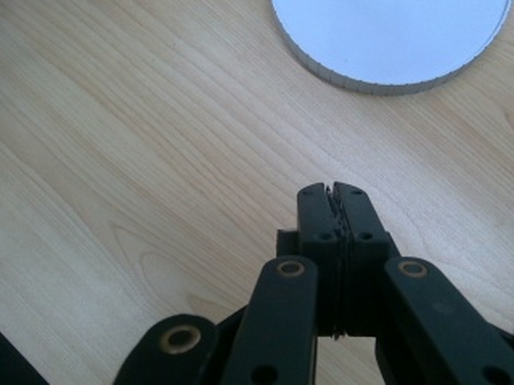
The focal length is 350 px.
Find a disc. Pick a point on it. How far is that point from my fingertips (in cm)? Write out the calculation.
Where the fingertips would meet: pixel (327, 212), depth ≈ 11.2 cm
Disc: pixel (384, 47), depth ≈ 23.4 cm
Ahead = object depth - fingertip depth = 23.4 - 11.2 = 12.2 cm
Right of the fingertips ≈ 4.8 cm
Down from the fingertips ≈ -10.4 cm
Total distance = sqrt(ahead^2 + right^2 + down^2) = sqrt(12.2^2 + 4.8^2 + (-10.4)^2) = 16.7 cm
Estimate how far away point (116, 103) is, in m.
0.251
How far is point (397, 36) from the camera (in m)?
0.236
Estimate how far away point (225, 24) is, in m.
0.256
